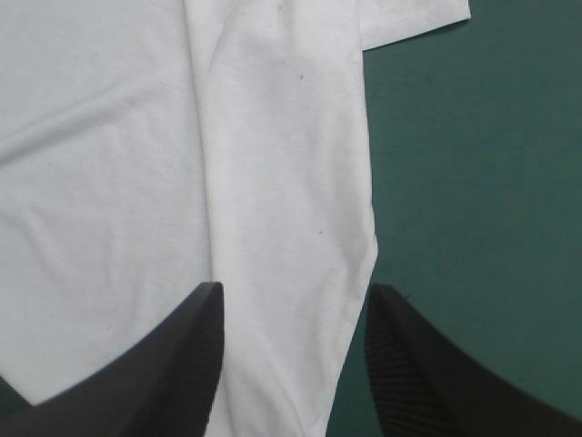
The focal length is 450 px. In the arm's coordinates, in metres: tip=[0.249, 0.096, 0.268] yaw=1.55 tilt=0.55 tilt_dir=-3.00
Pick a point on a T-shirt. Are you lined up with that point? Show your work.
T-shirt: pixel (185, 137)
Where the gripper would land: (316, 293)
Error right in the image ≈ -0.097 m
Error up in the image ≈ 0.109 m
Image right, in the arm's axes = (cos(yaw), sin(yaw)) = (cos(1.55), sin(1.55)) = (0.021, 1.000)
Image up, in the arm's axes = (-sin(yaw), cos(yaw)) = (-1.000, 0.021)
Move = error right · image right + error up · image up = -0.097 · (0.021, 1.000) + 0.109 · (-1.000, 0.021) = (-0.111, -0.095) m
New position = tip + move = (0.249, 0.096) + (-0.111, -0.095) = (0.138, 0.001) m
Length of the move = √((-0.111)² + (-0.095)²) = 0.146 m
Lined up (within 0.02 m)? 0.146 ≥ 0.02, so no
